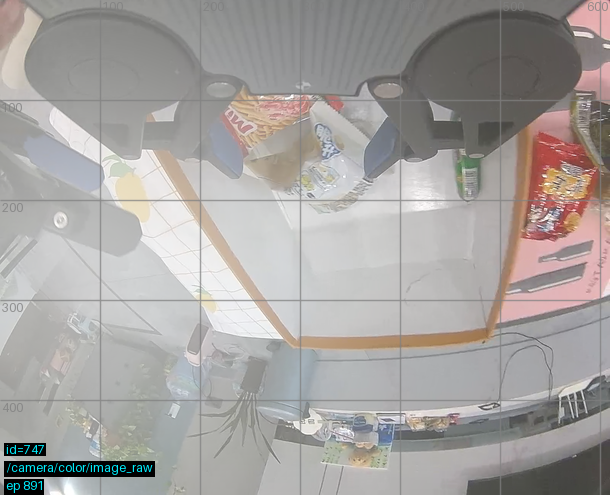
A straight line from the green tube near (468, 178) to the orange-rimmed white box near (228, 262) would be 21.3 centimetres long.
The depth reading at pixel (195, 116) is 6.9 centimetres.
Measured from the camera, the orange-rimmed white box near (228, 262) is 21.7 centimetres away.
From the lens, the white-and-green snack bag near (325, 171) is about 20.3 centimetres away.
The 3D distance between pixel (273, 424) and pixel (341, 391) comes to 61.9 centimetres.
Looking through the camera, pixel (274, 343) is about 147.0 centimetres away.
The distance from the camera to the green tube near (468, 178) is 21.2 centimetres.
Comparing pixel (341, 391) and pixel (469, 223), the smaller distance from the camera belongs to pixel (469, 223).
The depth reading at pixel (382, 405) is 117.5 centimetres.
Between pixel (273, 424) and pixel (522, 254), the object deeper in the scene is pixel (273, 424).
